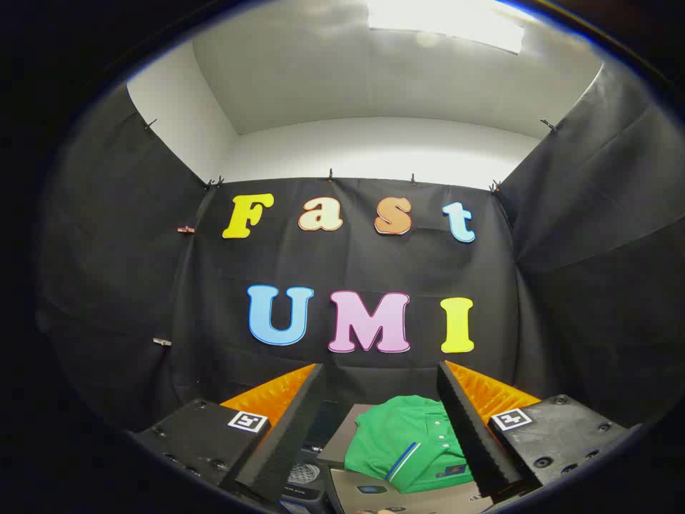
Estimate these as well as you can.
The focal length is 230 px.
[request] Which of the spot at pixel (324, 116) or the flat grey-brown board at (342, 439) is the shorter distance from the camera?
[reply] the flat grey-brown board at (342, 439)
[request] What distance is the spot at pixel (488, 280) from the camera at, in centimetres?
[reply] about 98.2 cm
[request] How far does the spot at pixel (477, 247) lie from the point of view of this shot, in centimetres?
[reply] about 107.6 cm
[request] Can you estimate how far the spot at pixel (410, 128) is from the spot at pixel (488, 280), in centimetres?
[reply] about 186.5 cm
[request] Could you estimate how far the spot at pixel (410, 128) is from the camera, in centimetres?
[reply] about 191.8 cm
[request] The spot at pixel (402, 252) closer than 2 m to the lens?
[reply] yes
